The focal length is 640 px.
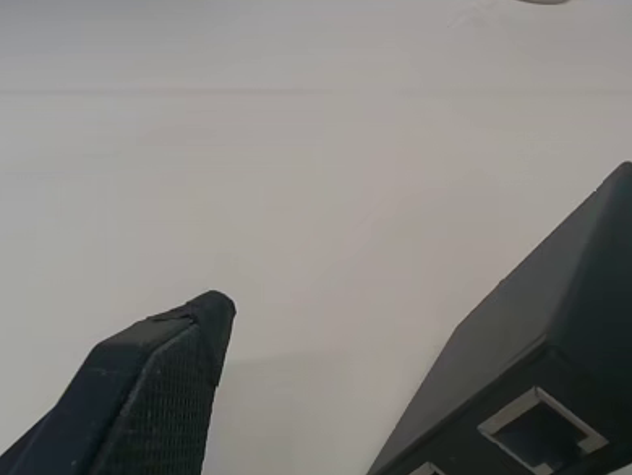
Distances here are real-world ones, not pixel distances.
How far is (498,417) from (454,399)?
0.011 meters

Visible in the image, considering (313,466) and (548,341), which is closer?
(548,341)

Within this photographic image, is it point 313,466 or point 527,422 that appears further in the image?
point 313,466

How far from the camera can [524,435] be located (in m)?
0.081

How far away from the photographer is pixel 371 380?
129 millimetres

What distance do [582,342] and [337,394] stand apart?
0.063 metres

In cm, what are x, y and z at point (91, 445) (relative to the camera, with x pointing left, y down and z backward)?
(2.1, 2.0, -6.3)

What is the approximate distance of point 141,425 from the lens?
70 millimetres

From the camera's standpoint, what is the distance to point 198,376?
0.288 feet

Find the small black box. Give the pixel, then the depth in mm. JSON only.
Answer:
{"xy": [566, 368], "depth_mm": 71}

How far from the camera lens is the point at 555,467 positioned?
0.263 ft

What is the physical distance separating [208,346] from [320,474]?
1.48 inches

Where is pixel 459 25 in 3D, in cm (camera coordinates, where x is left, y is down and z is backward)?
(-6.3, -9.3, -28.0)

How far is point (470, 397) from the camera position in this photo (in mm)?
85

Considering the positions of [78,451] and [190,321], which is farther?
[190,321]

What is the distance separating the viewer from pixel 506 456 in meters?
0.085

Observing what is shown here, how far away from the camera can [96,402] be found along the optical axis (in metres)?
0.068
